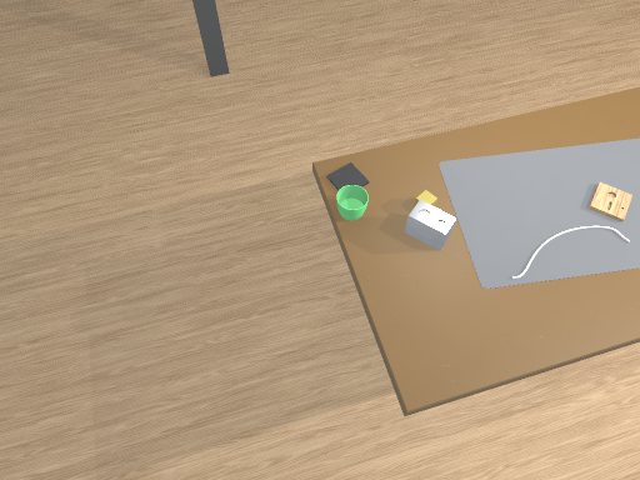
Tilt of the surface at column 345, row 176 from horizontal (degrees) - 0 deg
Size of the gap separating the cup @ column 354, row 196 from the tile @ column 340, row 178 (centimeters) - 0.9 centimeters
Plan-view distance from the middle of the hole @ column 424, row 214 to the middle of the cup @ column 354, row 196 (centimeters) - 13.5 centimeters
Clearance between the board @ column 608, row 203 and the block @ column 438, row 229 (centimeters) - 28.0 centimeters
